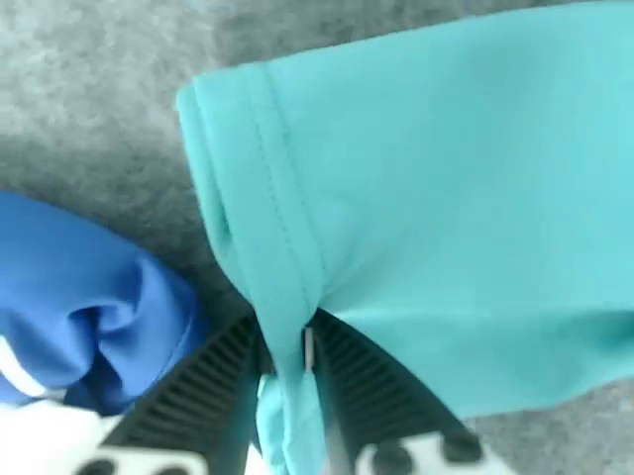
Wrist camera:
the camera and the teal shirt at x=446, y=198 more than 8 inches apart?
No
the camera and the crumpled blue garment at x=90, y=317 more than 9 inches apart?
No
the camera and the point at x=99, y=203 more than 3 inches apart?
Yes
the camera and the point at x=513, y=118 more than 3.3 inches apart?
Yes
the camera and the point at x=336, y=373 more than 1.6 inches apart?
Yes
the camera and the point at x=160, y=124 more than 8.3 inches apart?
No
